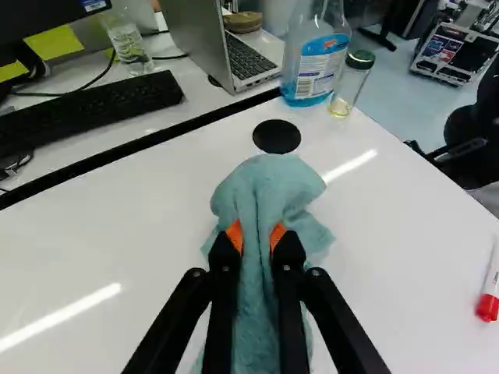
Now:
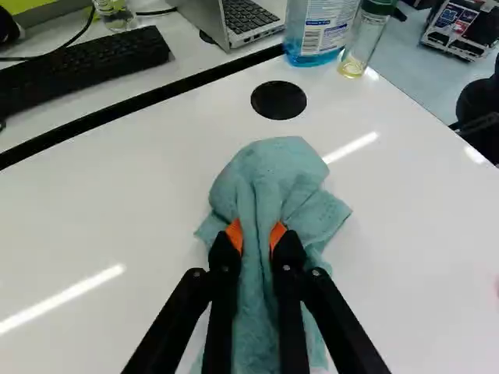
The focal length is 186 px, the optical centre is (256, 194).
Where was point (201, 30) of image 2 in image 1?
[209, 75]
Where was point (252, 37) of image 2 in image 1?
[253, 82]
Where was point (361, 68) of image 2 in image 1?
[347, 109]
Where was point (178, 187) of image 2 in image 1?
[189, 215]
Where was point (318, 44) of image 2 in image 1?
[310, 90]
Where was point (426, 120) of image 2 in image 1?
[406, 154]
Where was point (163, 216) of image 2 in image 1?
[175, 241]
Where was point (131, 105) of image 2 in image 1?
[147, 141]
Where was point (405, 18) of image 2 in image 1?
[394, 48]
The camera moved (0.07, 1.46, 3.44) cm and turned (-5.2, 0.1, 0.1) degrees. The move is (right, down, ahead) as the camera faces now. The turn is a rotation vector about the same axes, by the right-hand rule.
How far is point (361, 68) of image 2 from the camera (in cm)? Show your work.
Match in image 1: (347, 109)
Lens distortion: small
Without the rotation = (347, 109) rotated by (5.2, -0.1, -0.1) degrees = (351, 88)
Disparity in y = 88 - 68 = 20 px
Pixels from centre = 88 - 194 = -106 px
Depth = (focal length · move down - pixels from centre · move ahead) / disparity = (186 · 1.46 - (-106) · 3.44) / 20 = (271.56 - (-364.64)) / 20 = 636.2 / 20 = 31.8 cm
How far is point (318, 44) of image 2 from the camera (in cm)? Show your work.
Match in image 1: (310, 90)
Lens distortion: small
Without the rotation = (310, 90) rotated by (5.2, -0.1, -0.1) degrees = (313, 67)
Disparity in y = 67 - 44 = 23 px
Pixels from centre = 67 - 194 = -127 px
Depth = (focal length · move down - pixels from centre · move ahead) / disparity = (186 · 1.46 - (-127) · 3.44) / 23 = (271.56 - (-436.88)) / 23 = 708.44 / 23 = 30.8 cm
